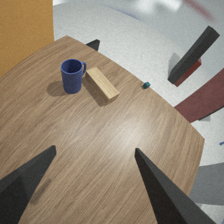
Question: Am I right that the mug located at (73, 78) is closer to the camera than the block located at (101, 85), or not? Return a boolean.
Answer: true

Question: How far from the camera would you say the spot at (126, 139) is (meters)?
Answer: 0.395

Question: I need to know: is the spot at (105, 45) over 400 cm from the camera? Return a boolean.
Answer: false

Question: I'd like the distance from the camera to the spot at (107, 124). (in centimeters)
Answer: 39.9

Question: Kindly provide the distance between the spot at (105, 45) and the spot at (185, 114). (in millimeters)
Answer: 1886

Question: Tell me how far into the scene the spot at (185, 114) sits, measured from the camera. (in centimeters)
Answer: 123.5

